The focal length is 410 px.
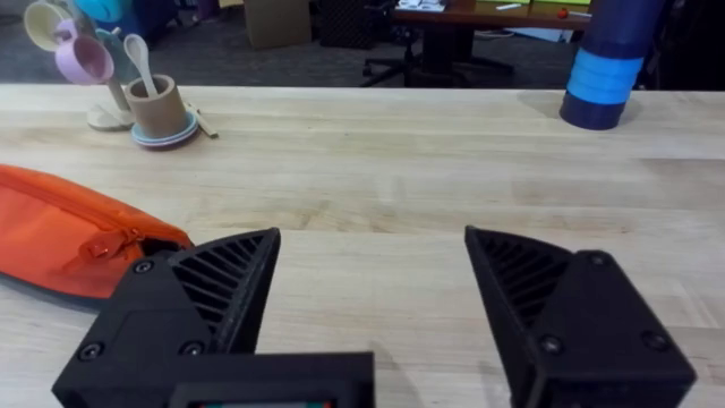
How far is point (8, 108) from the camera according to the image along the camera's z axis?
23.93 inches

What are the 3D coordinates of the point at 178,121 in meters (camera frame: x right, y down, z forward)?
(-0.237, -0.096, 0.519)

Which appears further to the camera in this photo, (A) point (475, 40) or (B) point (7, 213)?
(A) point (475, 40)

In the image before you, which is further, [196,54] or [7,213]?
[196,54]

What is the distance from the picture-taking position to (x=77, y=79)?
1.633 ft

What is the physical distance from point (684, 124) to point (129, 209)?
0.65 m

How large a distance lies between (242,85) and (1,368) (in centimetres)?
259.7

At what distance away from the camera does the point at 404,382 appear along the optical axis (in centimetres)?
29.0

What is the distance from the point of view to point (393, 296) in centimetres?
34.6

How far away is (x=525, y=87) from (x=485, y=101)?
6.892 ft

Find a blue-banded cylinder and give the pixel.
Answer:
(612, 61)

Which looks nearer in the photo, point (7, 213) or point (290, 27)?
point (7, 213)

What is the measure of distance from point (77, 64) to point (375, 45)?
286.2 centimetres

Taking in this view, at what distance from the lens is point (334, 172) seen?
477 mm

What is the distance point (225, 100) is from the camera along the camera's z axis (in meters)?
0.62

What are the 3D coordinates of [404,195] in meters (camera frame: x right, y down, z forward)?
(0.040, -0.003, 0.445)

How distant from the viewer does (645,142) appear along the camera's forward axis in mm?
514

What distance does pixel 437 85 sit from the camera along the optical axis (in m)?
2.27
